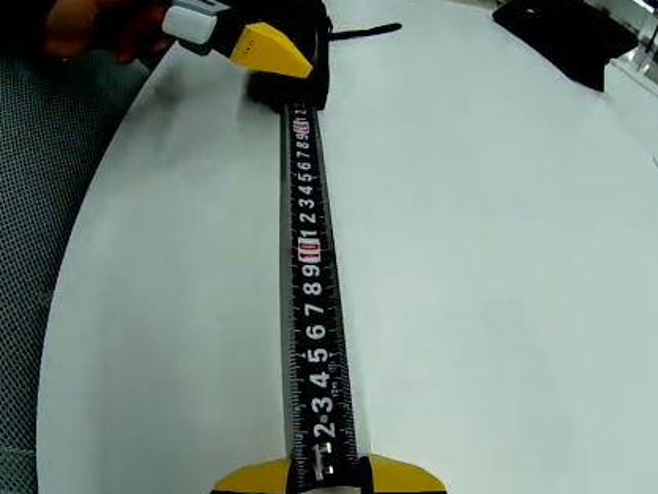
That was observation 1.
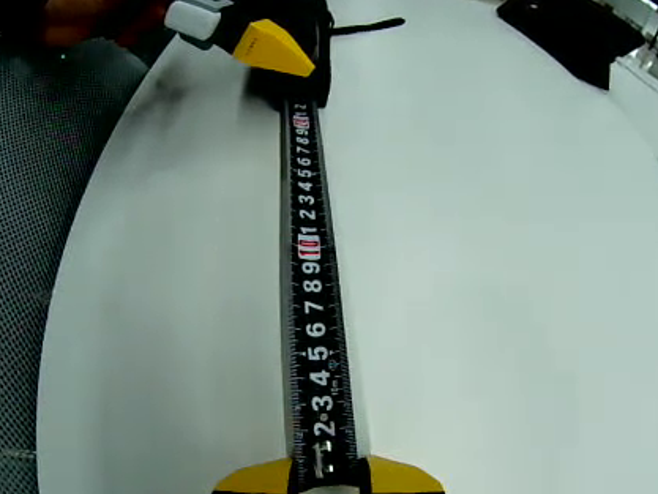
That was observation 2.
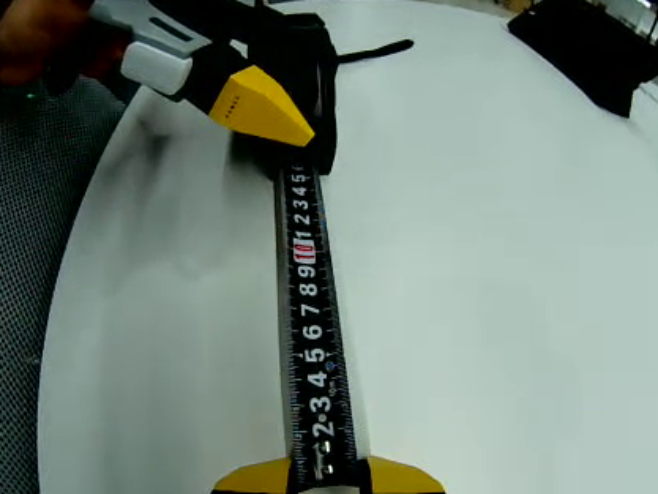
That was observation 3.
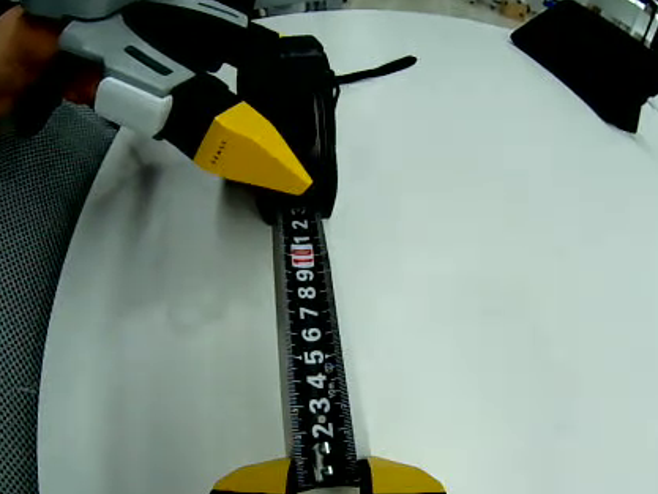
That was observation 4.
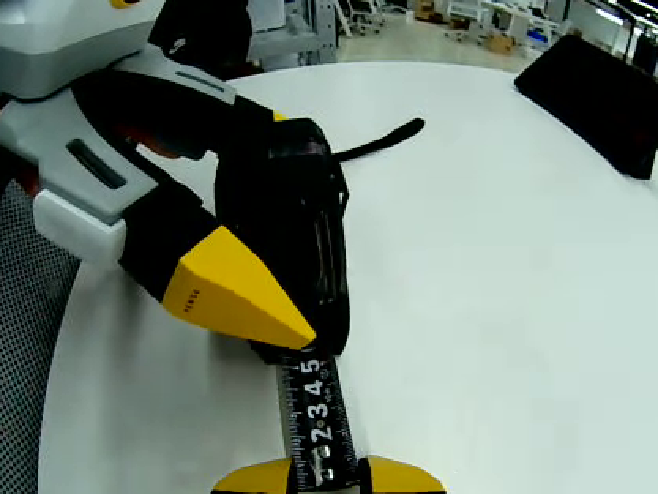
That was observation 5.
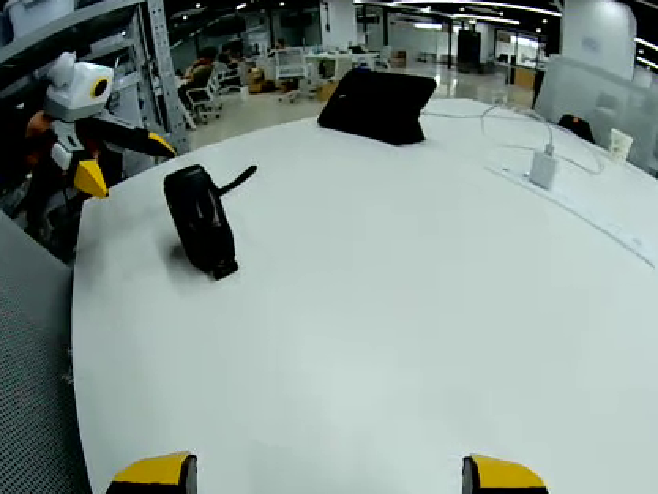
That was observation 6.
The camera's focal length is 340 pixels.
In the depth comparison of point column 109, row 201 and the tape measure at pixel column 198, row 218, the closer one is the tape measure at pixel column 198, row 218.
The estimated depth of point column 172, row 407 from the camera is 18.1 cm.
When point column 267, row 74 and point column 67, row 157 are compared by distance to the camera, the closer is point column 67, row 157.
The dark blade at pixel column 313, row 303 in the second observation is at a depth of 13.1 cm.
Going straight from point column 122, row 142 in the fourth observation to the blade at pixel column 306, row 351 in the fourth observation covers 25.4 cm.
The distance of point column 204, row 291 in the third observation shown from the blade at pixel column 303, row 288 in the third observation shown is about 5.6 cm.
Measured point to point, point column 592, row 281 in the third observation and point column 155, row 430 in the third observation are 25.2 cm apart.
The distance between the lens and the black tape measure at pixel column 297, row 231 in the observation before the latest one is 11.7 cm.
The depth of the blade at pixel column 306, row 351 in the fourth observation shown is 11.9 cm.
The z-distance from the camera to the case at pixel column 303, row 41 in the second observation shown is 19.6 cm.
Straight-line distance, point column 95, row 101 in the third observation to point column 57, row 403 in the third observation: 27.1 cm.
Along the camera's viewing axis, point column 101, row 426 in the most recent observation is 16.6 cm out.
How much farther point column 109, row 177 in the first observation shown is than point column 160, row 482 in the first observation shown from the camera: 10.3 cm.
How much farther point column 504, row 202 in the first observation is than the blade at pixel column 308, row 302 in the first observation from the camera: 5.7 cm.
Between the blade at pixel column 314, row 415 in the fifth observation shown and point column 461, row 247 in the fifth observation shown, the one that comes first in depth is the blade at pixel column 314, row 415 in the fifth observation shown.
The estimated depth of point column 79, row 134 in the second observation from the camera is 22.2 cm.
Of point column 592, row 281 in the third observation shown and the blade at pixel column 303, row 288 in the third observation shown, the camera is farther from point column 592, row 281 in the third observation shown.
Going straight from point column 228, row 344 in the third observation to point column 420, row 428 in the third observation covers 9.3 cm.
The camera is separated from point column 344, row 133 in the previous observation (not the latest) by 27.8 cm.
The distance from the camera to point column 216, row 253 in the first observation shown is 16.9 cm.
